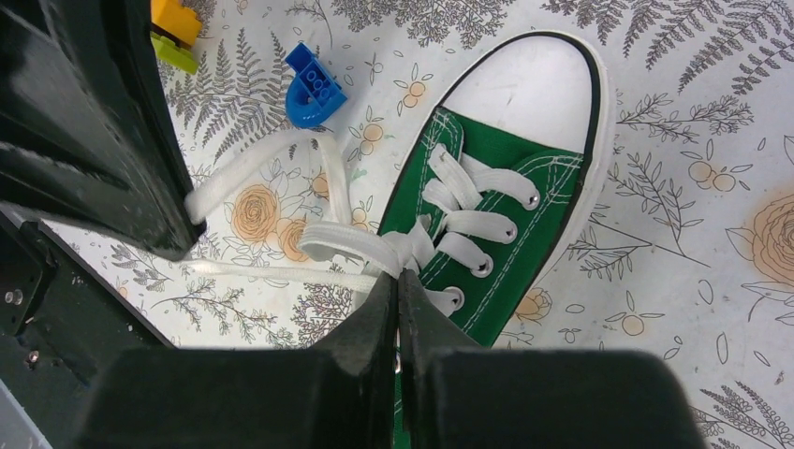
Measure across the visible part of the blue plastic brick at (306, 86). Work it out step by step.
Physical size ~ 3.3 cm
Edges: (286, 103), (325, 71)
Apparent size = sqrt((325 - 286)**2 + (103 - 71)**2) = 50 px
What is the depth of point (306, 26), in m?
0.28
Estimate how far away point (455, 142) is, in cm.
18.0
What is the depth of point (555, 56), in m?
0.17
